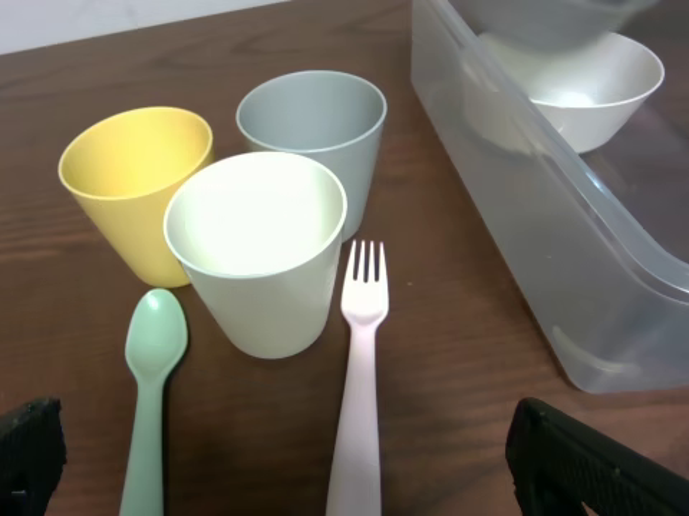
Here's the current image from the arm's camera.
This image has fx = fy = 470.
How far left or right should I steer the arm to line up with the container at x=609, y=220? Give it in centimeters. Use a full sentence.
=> The sideways correction needed to align the end effector with the container at x=609, y=220 is 12 cm to the right.
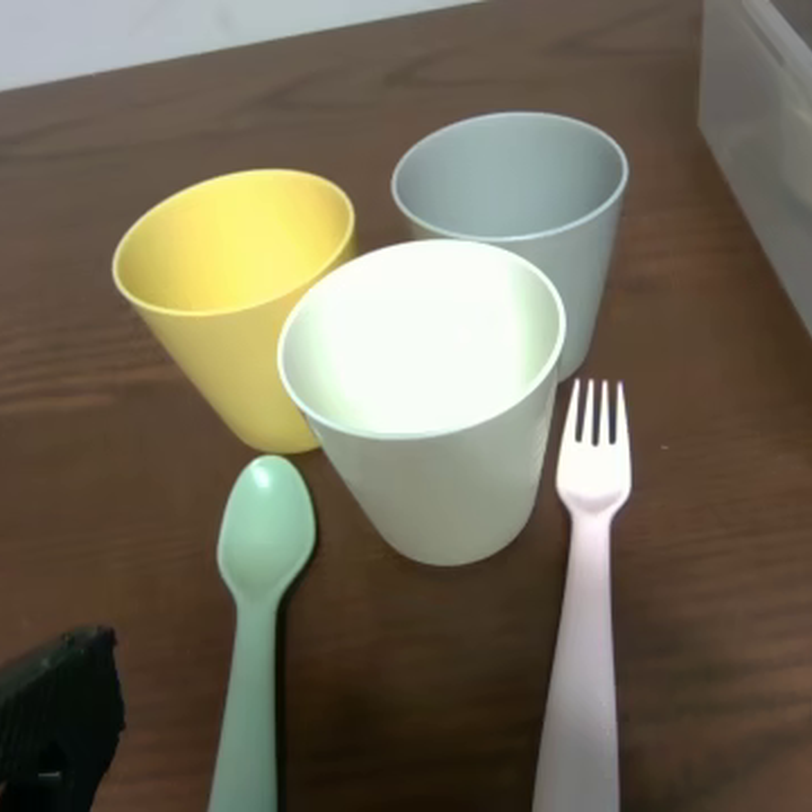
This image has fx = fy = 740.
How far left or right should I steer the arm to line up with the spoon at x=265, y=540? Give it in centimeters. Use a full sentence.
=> The sideways correction needed to align the end effector with the spoon at x=265, y=540 is 6 cm to the left.
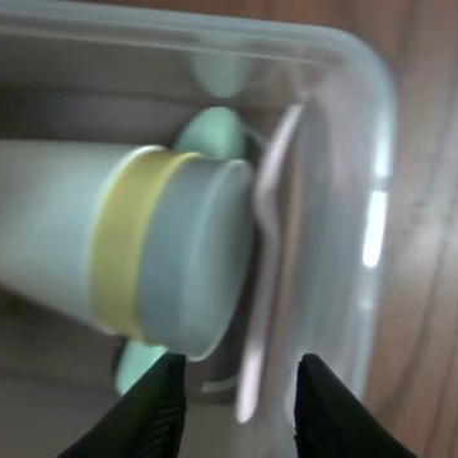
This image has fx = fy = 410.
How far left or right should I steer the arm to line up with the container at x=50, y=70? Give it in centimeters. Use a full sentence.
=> The sideways correction needed to align the end effector with the container at x=50, y=70 is 9 cm to the left.
